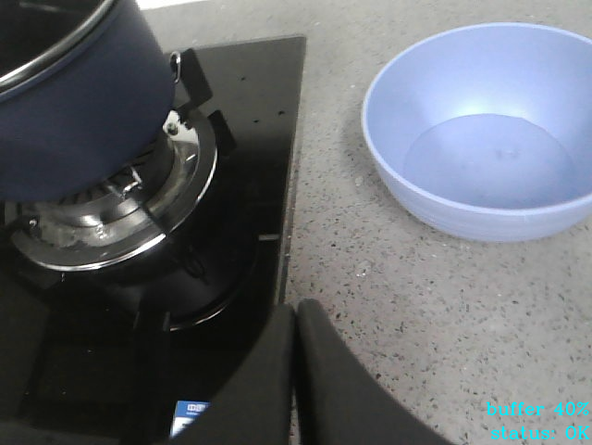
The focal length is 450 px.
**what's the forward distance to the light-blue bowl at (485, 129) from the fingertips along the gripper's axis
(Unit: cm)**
The remaining forward travel before the fingers are even with the light-blue bowl at (485, 129) is 22.3 centimetres.

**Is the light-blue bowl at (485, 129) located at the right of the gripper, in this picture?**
Yes.

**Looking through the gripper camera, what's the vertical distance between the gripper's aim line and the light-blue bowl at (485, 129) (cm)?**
To line the gripper up with the light-blue bowl at (485, 129) in its own frame, it must move 1.3 centimetres up.

